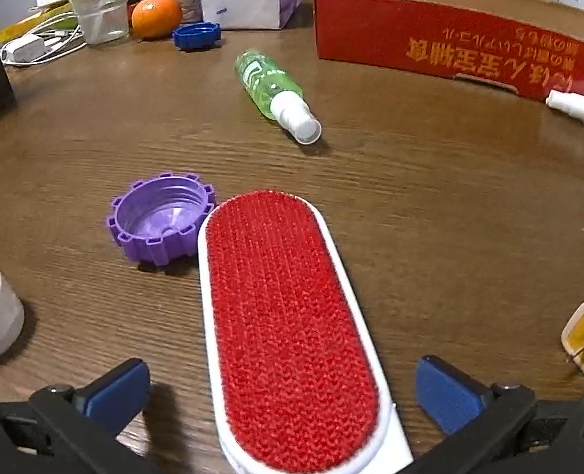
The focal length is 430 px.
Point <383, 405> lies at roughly 12.2 centimeters from the camera.
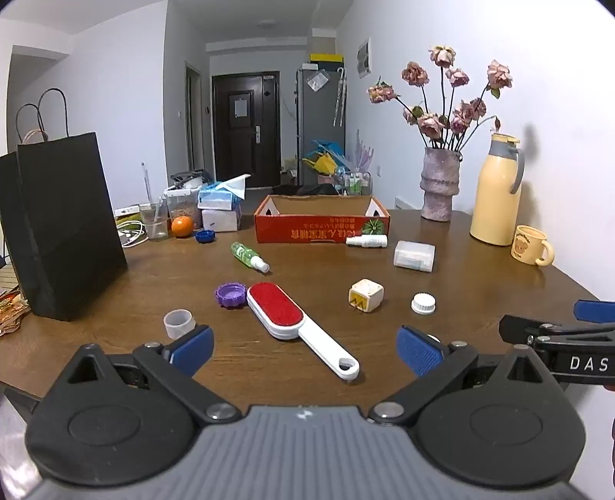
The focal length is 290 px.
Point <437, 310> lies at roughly 43.8 centimeters from the camera.
